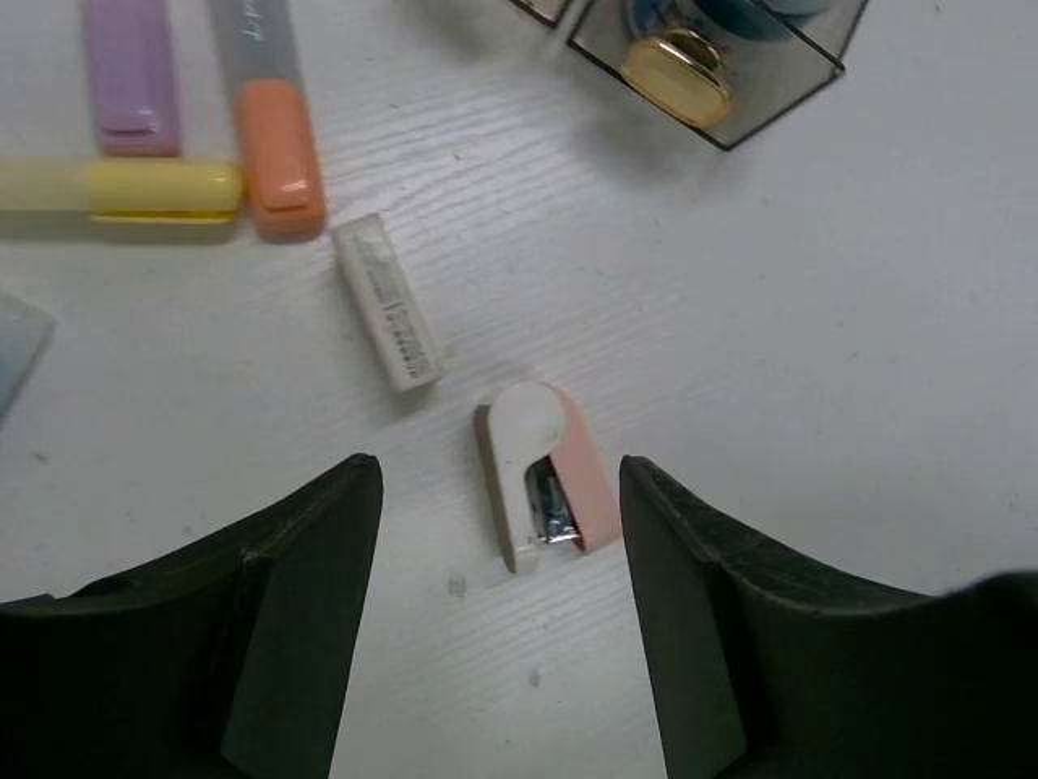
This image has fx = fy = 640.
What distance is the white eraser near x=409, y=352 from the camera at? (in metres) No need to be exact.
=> 0.20 m.
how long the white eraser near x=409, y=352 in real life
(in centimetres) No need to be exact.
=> 5 cm.
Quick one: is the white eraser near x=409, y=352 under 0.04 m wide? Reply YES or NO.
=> YES.
